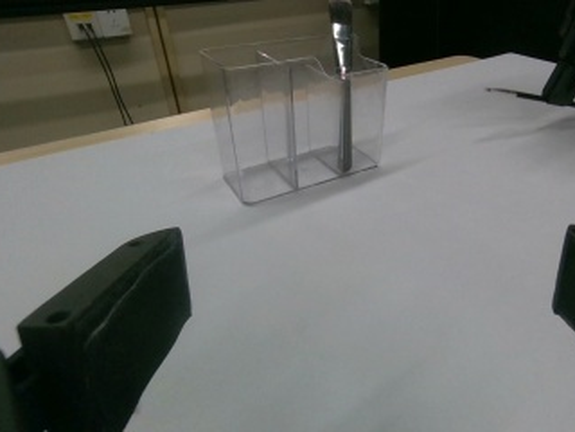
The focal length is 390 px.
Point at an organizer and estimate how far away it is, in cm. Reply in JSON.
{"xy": [275, 85], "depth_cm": 25.4}
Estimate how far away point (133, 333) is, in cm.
7.0
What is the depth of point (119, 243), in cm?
25.8
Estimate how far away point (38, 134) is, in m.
1.21
